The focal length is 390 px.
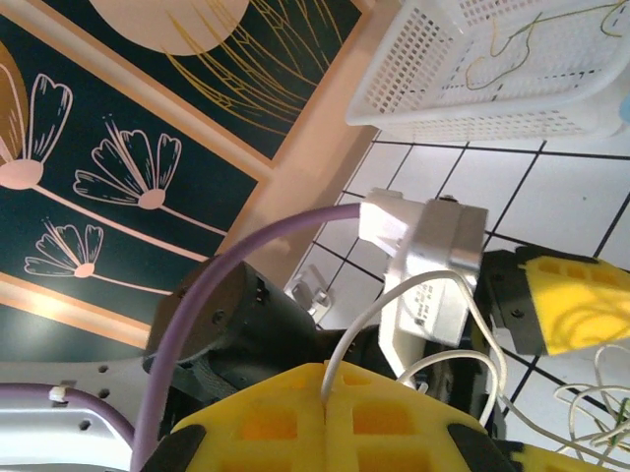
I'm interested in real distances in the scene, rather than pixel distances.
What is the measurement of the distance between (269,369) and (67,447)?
138 mm

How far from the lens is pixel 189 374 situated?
176 mm

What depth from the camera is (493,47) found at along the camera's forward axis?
527 millimetres

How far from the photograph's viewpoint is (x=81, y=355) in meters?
0.621

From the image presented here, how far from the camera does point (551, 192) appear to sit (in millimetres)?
375

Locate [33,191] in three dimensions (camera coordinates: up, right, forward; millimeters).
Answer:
(68, -392, 537)

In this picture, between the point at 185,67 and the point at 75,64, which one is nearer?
the point at 75,64

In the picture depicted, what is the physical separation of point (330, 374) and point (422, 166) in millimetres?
498

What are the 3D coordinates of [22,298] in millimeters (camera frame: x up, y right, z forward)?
(-86, -429, 564)

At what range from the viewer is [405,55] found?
0.569 meters

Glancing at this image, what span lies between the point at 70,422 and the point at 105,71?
493 millimetres

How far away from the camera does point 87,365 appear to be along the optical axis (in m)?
0.247

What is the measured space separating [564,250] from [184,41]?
1.853 ft

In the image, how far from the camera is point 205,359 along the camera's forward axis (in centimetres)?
16.3

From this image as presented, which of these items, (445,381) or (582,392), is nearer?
(445,381)

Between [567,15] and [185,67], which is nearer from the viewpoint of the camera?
[567,15]

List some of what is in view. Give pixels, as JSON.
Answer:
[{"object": "cables", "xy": [332, 368]}]

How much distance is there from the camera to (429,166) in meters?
0.527
